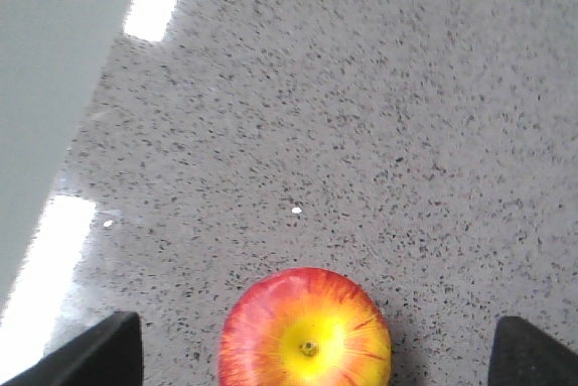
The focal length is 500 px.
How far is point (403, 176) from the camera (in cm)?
29.4
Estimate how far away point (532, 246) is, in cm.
28.5
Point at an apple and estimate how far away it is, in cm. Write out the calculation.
Location: (305, 347)
Opposite edges: (219, 357), (390, 357)
Apparent span = 390 − 219 = 171 px
True span ≈ 6.8 cm
Distance from the camera = focal length × true span / apparent span = 500 × 6.8 / 171 = 19.9 cm
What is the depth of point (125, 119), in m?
0.290
